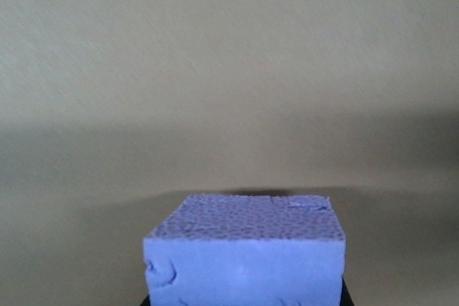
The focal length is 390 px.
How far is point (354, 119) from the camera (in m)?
0.20
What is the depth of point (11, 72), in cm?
17.7
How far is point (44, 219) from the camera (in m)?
0.19
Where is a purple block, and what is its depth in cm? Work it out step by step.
Position in the image: (245, 271)
Opposite edges: (149, 291), (340, 291)
Size in the image = 340 - 149 = 191 px
Actual size ≈ 5.8 cm
Depth = focal length × actual size / size in the image = 390 × 5.8 / 191 = 11.8 cm
